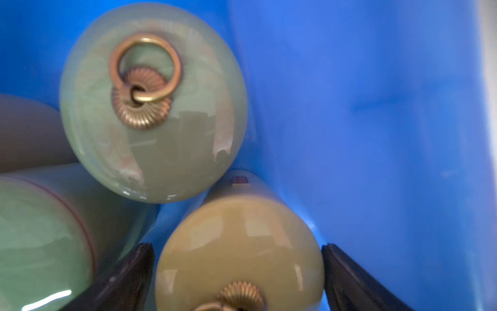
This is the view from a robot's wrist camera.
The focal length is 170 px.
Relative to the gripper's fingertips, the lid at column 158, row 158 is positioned 3.6 cm to the left, 5.3 cm up and 0.3 cm forward.
